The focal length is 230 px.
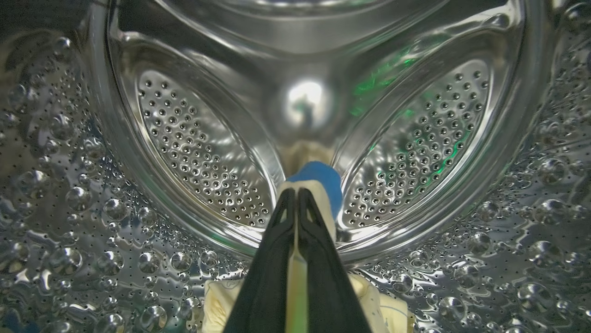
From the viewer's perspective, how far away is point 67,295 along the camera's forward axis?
16.1 centimetres

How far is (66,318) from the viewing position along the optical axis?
0.153m
